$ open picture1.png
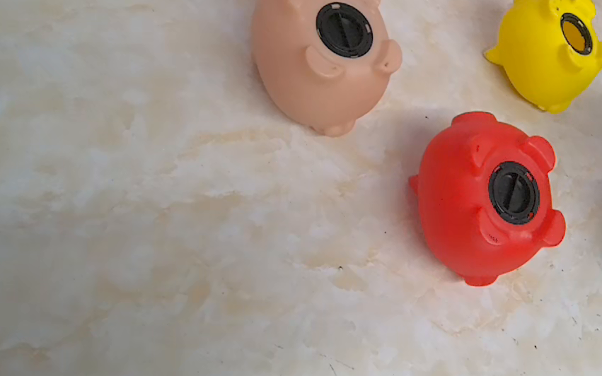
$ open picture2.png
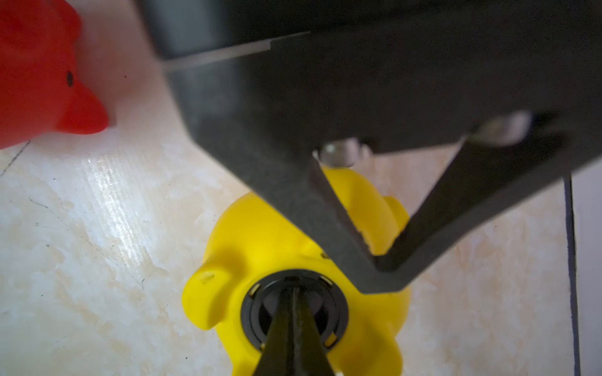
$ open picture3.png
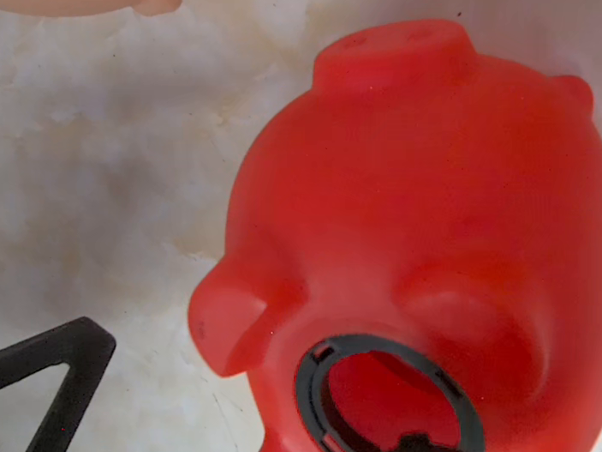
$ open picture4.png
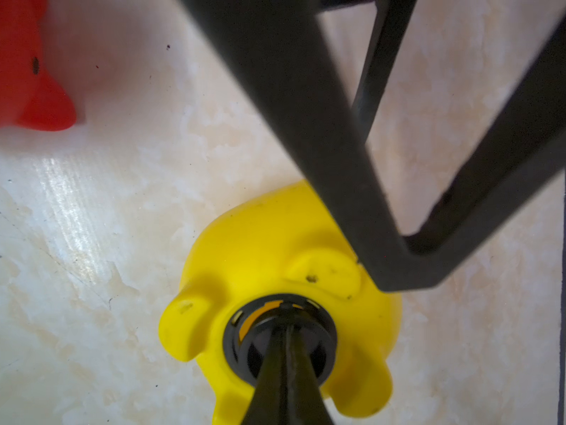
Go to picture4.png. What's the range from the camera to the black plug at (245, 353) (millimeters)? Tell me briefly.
Looks like 93 millimeters.
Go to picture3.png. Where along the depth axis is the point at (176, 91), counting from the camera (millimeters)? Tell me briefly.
Depth: 261 millimeters.
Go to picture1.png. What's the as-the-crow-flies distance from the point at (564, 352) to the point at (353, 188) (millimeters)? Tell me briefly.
Roughly 219 millimeters in a straight line.
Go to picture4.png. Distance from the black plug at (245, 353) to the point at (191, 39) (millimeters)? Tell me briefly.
~173 millimeters
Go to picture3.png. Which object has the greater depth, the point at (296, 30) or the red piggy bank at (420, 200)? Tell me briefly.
The point at (296, 30) is the more distant one.
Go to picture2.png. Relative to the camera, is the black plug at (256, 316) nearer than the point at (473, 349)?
Yes
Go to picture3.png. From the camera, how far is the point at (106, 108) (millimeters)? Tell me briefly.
Looks like 284 millimeters.
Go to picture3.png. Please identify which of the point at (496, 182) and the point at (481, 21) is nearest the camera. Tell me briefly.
Pretty sure it's the point at (496, 182).
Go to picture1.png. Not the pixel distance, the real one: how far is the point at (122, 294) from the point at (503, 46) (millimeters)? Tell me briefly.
About 388 millimeters.
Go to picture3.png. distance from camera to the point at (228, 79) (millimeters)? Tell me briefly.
Looks like 246 millimeters.
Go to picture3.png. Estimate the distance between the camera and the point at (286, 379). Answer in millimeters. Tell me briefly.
136 millimeters.
